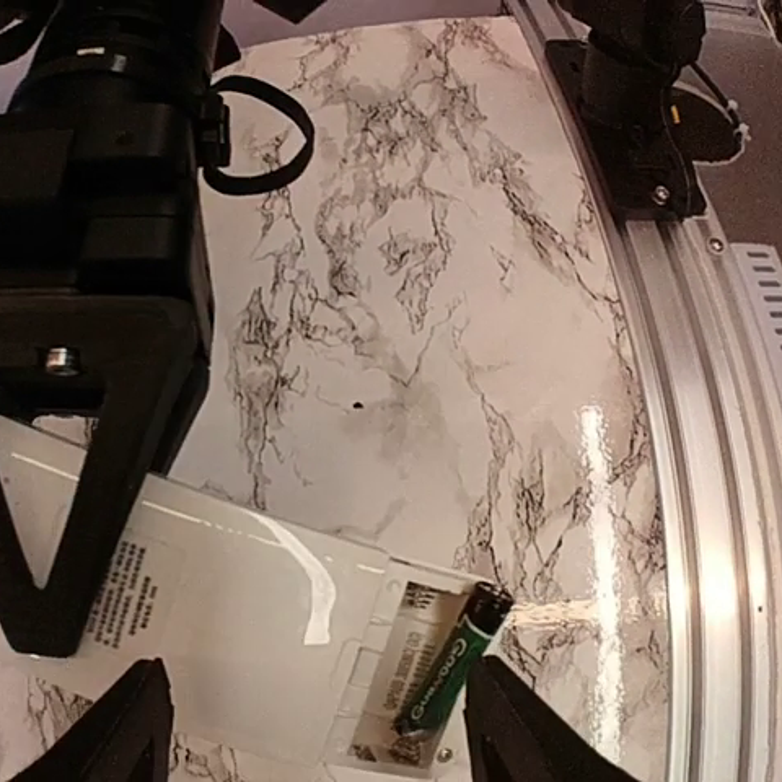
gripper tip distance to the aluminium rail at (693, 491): 0.232 meters
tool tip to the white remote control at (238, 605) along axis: 0.020 meters
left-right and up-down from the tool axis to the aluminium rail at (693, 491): right by 0.188 meters / down by 0.046 meters
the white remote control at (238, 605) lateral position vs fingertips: left by 0.017 meters
